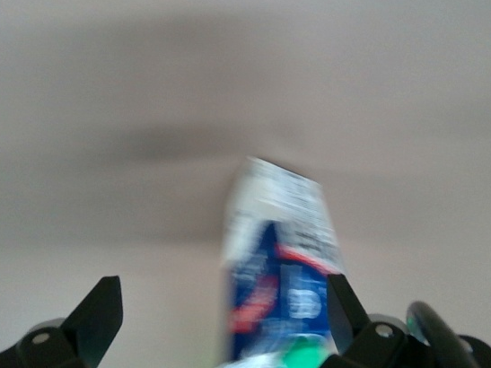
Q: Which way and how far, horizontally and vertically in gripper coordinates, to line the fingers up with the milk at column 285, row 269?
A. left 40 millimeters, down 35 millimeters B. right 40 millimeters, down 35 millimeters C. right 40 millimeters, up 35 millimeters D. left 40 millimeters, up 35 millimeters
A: B
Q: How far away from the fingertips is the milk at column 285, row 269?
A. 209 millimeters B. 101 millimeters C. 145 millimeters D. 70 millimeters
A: B
